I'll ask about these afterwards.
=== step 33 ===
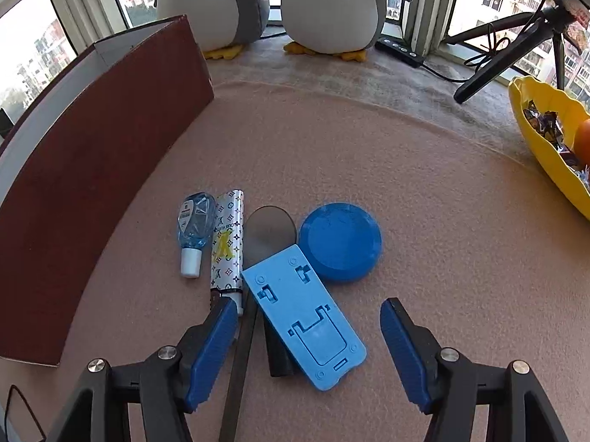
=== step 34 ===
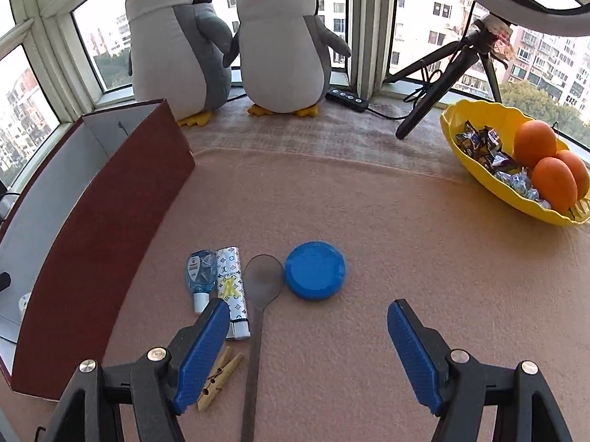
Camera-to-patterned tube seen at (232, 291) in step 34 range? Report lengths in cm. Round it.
20
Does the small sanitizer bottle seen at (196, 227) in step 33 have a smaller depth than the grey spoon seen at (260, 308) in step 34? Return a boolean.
True
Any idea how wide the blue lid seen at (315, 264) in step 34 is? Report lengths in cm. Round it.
5
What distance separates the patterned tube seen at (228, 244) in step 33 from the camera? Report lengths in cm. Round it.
15
